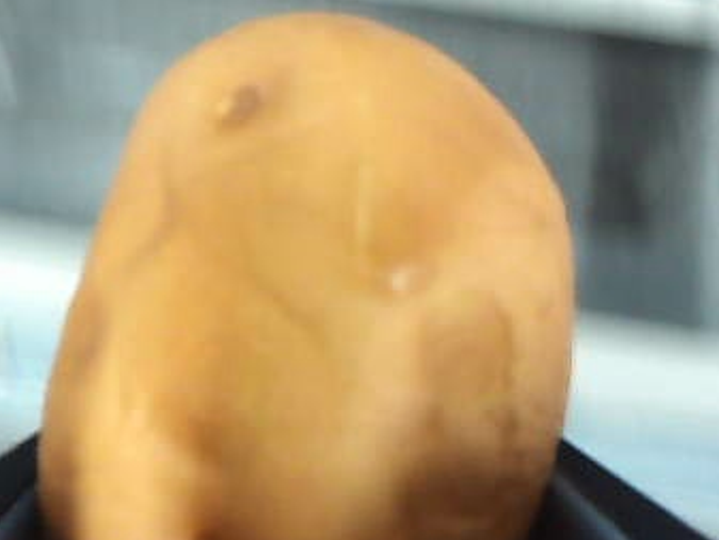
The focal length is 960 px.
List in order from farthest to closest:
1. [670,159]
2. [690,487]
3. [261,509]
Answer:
[670,159] → [690,487] → [261,509]

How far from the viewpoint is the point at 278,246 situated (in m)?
0.084

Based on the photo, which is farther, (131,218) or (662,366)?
(662,366)

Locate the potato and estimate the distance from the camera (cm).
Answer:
(314,385), 8.1 cm

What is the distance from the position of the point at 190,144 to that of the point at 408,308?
0.027m

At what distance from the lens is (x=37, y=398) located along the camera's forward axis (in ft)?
0.821

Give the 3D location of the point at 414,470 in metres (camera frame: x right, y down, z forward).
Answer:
(0.005, 0.018, 0.086)

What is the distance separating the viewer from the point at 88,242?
26.7cm

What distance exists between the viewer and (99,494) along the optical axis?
85 millimetres

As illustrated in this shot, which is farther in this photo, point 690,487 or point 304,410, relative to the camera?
point 690,487

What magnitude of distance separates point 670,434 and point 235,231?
0.699 feet

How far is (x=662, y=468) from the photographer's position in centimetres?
26.5

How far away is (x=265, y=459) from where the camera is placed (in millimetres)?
80

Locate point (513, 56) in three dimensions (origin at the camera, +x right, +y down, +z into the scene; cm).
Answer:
(4.8, -6.7, 30.4)

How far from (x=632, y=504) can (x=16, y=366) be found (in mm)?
189

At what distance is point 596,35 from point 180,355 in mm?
260

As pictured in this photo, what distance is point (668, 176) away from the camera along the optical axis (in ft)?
0.972

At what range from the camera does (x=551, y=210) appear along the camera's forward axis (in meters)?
0.101
